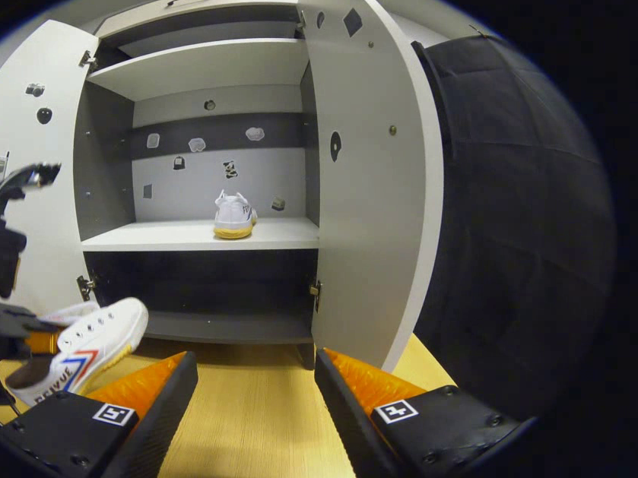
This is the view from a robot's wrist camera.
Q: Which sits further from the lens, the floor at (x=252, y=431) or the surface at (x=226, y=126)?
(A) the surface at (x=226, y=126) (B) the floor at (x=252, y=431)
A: (A)
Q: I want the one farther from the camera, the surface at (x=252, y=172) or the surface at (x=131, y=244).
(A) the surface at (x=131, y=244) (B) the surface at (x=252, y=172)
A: (B)
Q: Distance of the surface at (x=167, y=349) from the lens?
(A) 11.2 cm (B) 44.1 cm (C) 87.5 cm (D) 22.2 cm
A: (B)
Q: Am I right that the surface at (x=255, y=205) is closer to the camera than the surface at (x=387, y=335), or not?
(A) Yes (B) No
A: (B)
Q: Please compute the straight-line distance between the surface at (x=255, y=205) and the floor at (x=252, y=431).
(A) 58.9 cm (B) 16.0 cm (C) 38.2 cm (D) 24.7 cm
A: (A)
